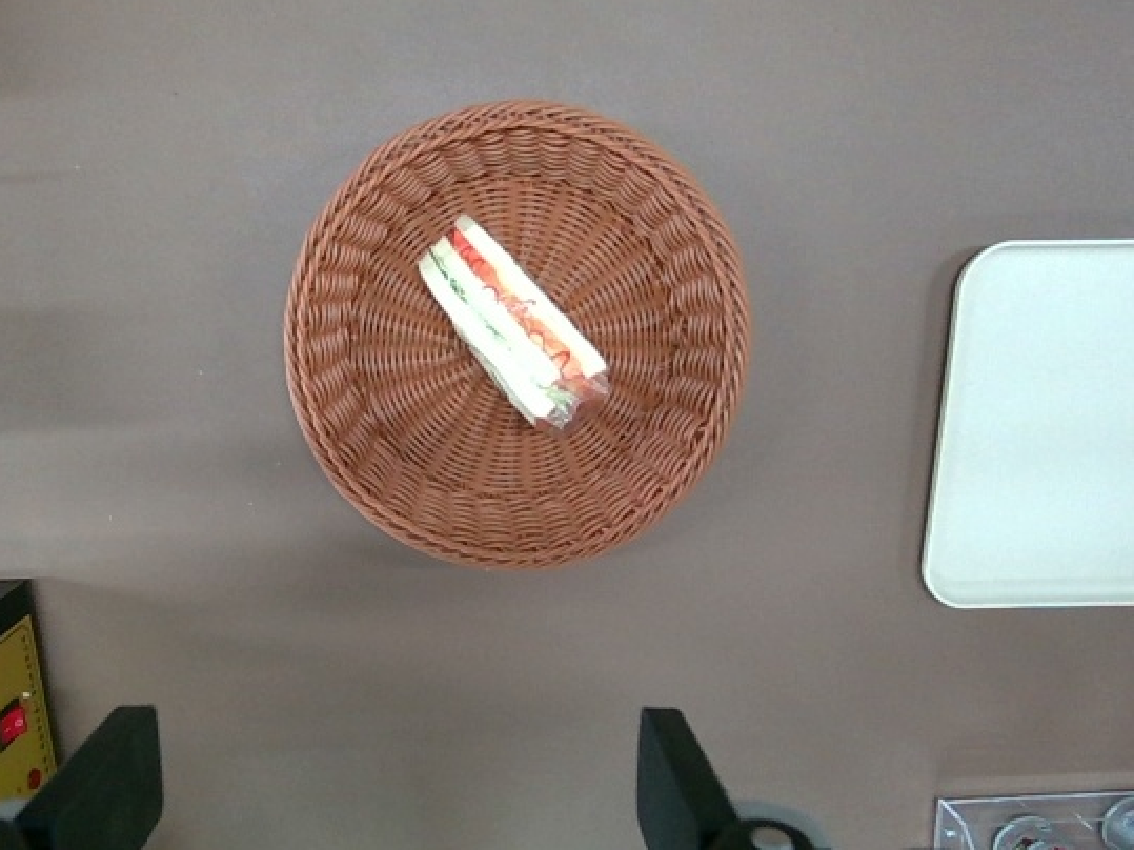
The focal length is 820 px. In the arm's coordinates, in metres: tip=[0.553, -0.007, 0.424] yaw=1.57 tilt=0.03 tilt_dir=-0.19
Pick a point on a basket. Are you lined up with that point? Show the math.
Basket: at (407, 426)
Where the gripper would land: (448, 419)
Error right in the image ≈ -0.029 m
Error up in the image ≈ -0.004 m
Image right, in the arm's axes = (cos(yaw), sin(yaw)) = (cos(1.57), sin(1.57)) = (0.001, 1.000)
Image up, in the arm's axes = (-sin(yaw), cos(yaw)) = (-1.000, 0.001)
Move = error right × image right + error up × image up = -0.029 × (0.001, 1.000) + (-0.004) × (-1.000, 0.001) = (0.004, -0.029) m
Goal = tip + move = (0.553, -0.007) + (0.004, -0.029) = (0.557, -0.036) m
Length of the move = √(0.004² + (-0.029)²) = 0.029 m
Lined up (within 0.02 m)? 0.029 ≥ 0.02, so no
